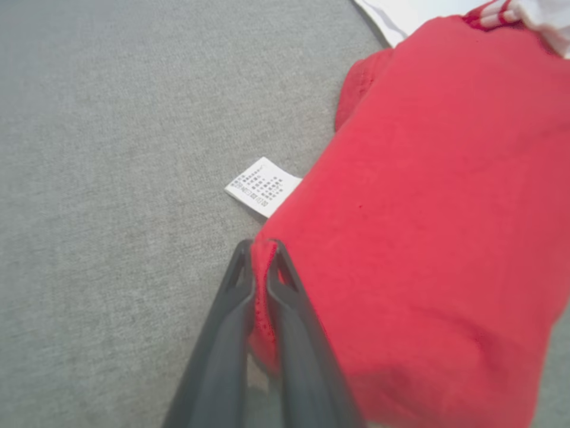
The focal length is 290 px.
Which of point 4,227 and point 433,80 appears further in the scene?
point 433,80

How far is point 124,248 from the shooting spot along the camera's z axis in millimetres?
111

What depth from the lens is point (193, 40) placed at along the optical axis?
18.0cm

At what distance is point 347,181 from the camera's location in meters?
0.118

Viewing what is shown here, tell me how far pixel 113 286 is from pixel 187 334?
0.109ft

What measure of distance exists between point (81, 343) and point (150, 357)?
2.5cm

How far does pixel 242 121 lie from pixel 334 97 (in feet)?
0.174

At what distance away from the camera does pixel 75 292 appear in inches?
4.03

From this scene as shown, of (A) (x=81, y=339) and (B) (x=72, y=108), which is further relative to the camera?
(B) (x=72, y=108)

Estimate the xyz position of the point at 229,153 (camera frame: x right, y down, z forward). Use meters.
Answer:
(-0.026, -0.029, 0.136)

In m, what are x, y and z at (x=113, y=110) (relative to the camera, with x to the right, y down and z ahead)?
(-0.089, -0.054, 0.144)

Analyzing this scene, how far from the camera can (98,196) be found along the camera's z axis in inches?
4.73

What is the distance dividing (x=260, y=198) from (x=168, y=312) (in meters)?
0.057

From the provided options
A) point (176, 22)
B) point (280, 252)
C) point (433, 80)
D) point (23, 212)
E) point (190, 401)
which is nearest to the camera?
point (190, 401)

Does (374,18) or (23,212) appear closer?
(23,212)

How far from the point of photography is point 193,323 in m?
0.103

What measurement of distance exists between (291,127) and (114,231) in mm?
94

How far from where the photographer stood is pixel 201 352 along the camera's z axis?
62 millimetres

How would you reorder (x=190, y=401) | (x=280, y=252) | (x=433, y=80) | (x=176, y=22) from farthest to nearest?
(x=176, y=22) > (x=433, y=80) > (x=280, y=252) > (x=190, y=401)

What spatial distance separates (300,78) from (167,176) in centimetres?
9.5

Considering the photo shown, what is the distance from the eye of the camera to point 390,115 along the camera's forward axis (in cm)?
13.0

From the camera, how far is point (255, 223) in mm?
121

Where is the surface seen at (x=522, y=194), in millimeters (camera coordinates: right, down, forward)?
(96, -8, 123)
